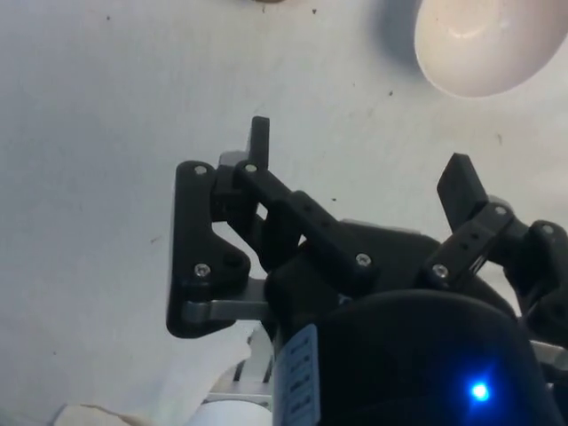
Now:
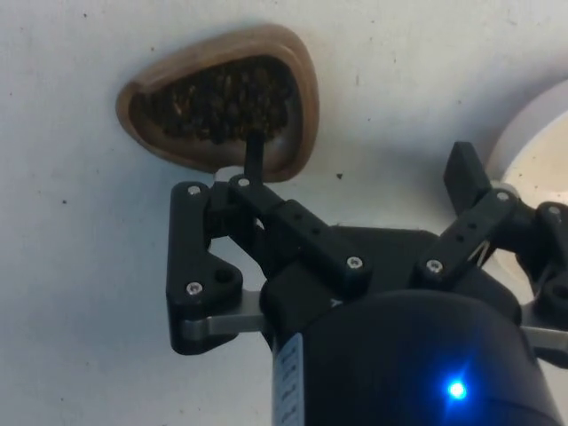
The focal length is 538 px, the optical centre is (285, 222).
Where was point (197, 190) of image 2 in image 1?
moved
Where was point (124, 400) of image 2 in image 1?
[132, 211]
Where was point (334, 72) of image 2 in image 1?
out of view
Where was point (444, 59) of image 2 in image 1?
out of view
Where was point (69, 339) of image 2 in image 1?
[95, 148]
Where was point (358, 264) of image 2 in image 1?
moved
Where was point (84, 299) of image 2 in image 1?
[112, 110]
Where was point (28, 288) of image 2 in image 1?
[69, 98]
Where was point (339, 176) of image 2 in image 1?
[315, 12]
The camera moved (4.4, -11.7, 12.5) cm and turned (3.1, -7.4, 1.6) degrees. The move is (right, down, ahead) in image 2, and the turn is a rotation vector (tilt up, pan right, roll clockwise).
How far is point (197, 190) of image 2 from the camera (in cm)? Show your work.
In image 1: it moved, so can't triangulate
Depth by eye ~ 17.7 cm
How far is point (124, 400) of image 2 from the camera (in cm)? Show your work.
In image 1: (132, 211)
Lens distortion: small
Corrected for the turn = (132, 211) rotated by (-3.1, 7.4, -1.6) degrees = (205, 243)
Shift in y = 243 - 400 = -157 px
Pixels from centre = 243 - 222 = 21 px
Depth = (focal length * move down - pixels from centre * move ahead) / shift = (538 * (-11.7) - 21 * 12.5) / (-157) = (-6294.6 - 262.5) / (-157) = -6557.1 / (-157) = 41.8 cm
